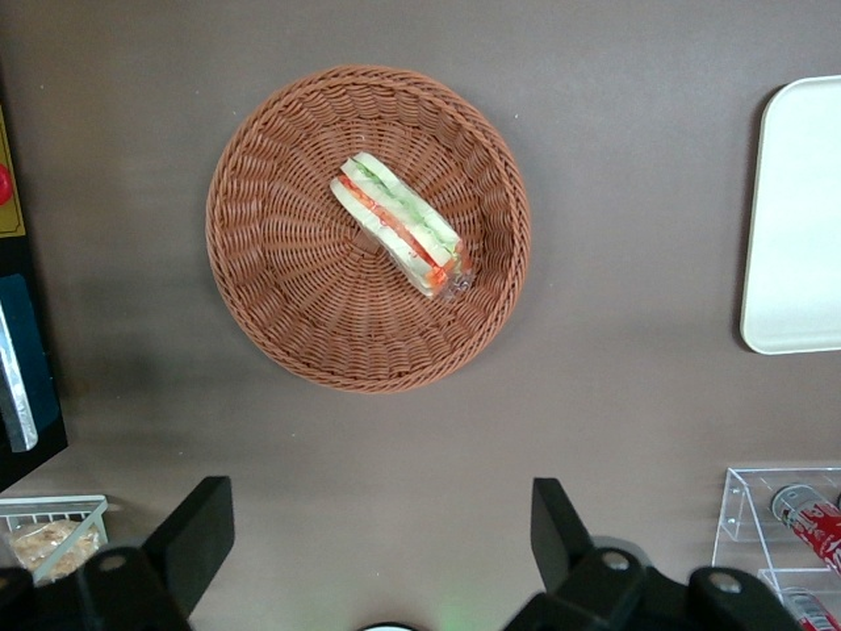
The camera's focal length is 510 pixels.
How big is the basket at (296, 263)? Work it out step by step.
Actual size ~ 29.0 cm
Edge pixels: (367, 67), (367, 392)
Size in the image = 392 - 67 = 325 px
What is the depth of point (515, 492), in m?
0.593
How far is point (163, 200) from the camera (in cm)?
50.3
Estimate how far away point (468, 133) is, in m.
0.434
